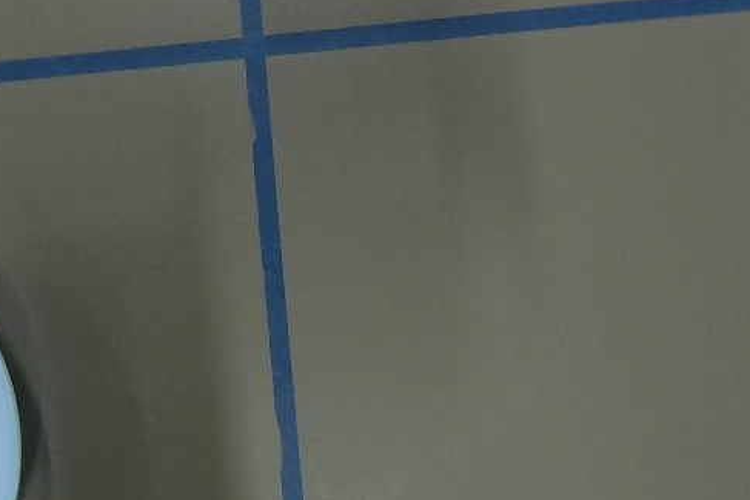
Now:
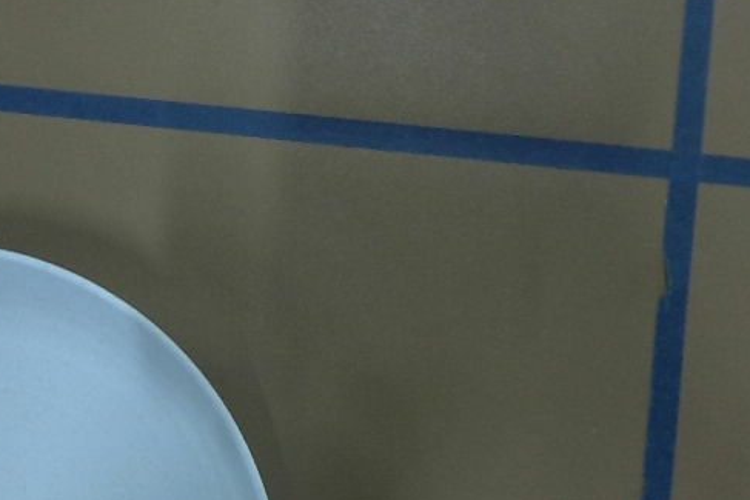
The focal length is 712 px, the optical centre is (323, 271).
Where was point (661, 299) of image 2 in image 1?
[253, 144]
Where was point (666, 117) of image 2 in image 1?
[234, 14]
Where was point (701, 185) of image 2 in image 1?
[267, 58]
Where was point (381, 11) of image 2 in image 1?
out of view
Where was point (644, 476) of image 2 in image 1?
[263, 269]
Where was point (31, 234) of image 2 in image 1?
out of view
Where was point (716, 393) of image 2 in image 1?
[302, 202]
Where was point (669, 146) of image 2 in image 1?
[240, 34]
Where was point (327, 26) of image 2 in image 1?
out of view
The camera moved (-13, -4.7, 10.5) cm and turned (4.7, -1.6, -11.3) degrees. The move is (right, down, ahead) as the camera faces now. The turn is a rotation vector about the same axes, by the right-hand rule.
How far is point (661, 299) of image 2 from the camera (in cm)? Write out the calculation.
Same point in image 1: (253, 144)
Lens distortion: small
Corrected for the turn = (253, 144) rotated by (-4.7, 1.6, 11.3) degrees = (294, 194)
Disparity in x = 294 - 661 = -367 px
Pixels from centre = 294 - 323 = -29 px
Depth = (focal length * move right - pixels from centre * move ahead) / disparity = (712 * (-13) - (-29) * 10.5) / (-367) = (-9256 - (-304.5)) / (-367) = -8951.5 / (-367) = 24.4 cm
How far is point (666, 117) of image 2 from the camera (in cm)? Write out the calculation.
Same point in image 1: (234, 14)
Lens distortion: small
Corrected for the turn = (234, 14) rotated by (-4.7, 1.6, 11.3) degrees = (301, 68)
Disparity in x = 301 - 666 = -365 px
Pixels from centre = 301 - 323 = -22 px
Depth = (focal length * move right - pixels from centre * move ahead) / disparity = (712 * (-13) - (-22) * 10.5) / (-365) = (-9256 - (-231)) / (-365) = -9025 / (-365) = 24.7 cm
